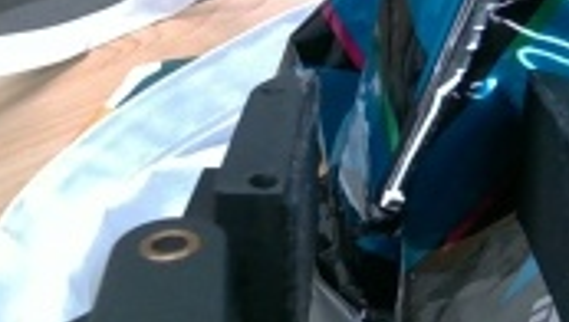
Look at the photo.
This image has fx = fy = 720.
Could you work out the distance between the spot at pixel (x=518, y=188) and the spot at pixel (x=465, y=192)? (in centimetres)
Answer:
Best guess: 0.9 centimetres.
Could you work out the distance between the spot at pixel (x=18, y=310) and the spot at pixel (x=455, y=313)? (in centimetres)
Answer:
Best guess: 16.1 centimetres.
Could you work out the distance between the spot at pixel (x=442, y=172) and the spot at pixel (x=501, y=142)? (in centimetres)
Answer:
Best guess: 1.0 centimetres.
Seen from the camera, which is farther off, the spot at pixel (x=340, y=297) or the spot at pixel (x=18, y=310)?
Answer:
The more distant is the spot at pixel (x=18, y=310).
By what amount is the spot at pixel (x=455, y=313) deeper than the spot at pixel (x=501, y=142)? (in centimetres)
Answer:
2.1 centimetres, approximately.
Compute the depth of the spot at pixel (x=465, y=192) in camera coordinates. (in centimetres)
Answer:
Roughly 9.8 centimetres.
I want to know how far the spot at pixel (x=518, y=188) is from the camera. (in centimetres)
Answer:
The depth is 10.1 centimetres.
